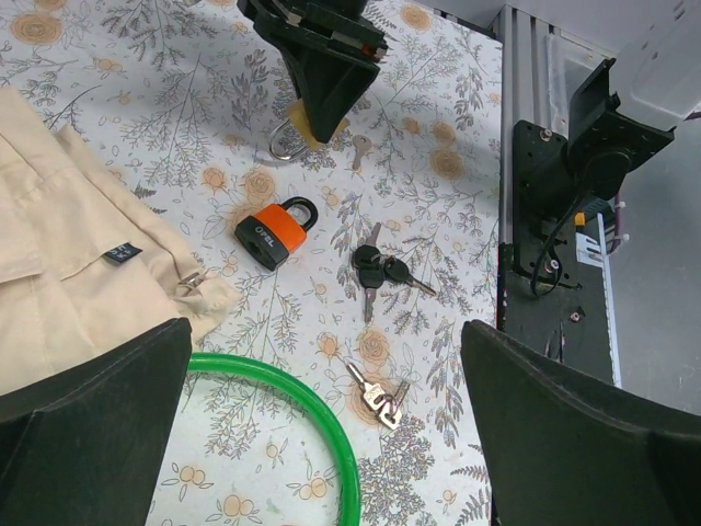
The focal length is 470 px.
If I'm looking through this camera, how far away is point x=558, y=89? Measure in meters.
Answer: 0.614
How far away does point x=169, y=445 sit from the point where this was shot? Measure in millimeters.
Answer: 311
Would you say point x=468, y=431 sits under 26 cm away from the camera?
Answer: no
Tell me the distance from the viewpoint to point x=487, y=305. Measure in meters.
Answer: 0.443
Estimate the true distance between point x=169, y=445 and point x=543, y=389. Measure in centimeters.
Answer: 28.7
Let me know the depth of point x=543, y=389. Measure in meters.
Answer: 0.094
